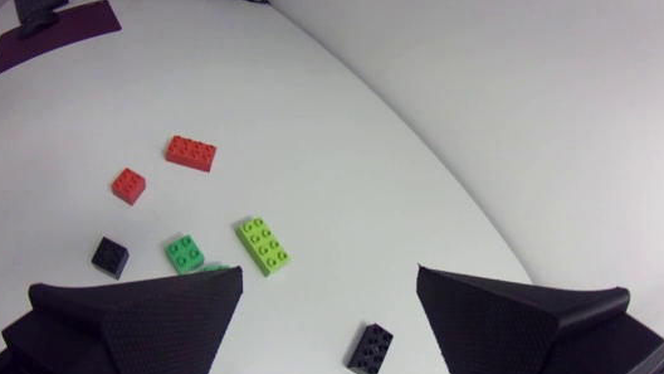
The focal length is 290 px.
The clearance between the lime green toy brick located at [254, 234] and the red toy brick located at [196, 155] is 90 millimetres.
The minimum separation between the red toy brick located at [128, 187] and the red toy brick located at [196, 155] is 52 millimetres.
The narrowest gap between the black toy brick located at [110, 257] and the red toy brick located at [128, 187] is 54 millimetres.
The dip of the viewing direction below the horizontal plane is 43°.
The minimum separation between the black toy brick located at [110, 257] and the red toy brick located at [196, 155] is 135 millimetres.
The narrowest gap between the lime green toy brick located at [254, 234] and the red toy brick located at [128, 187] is 123 millimetres.
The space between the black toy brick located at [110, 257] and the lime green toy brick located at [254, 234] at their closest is 127 millimetres.
